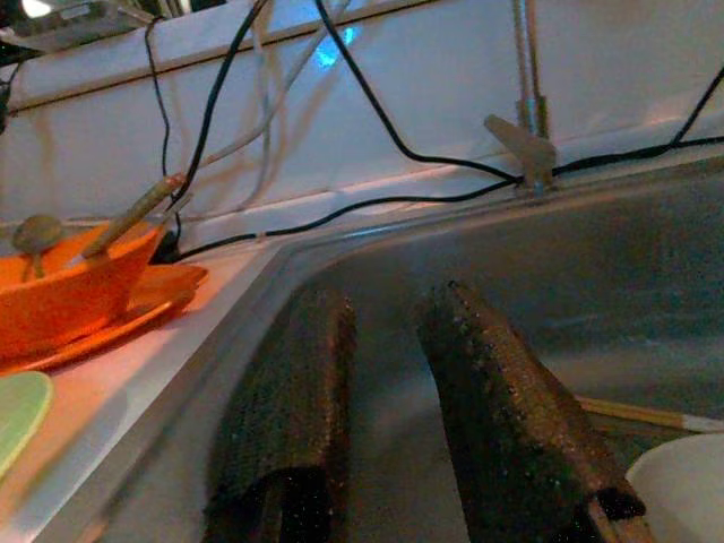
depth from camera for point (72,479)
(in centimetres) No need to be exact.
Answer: About 17 cm
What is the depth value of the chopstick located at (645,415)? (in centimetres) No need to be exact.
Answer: About 37 cm
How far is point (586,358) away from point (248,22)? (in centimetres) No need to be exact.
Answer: About 44 cm
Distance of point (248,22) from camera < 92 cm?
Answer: Yes
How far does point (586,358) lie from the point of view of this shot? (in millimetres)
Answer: About 424 mm
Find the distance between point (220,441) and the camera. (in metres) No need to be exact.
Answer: About 0.19 m
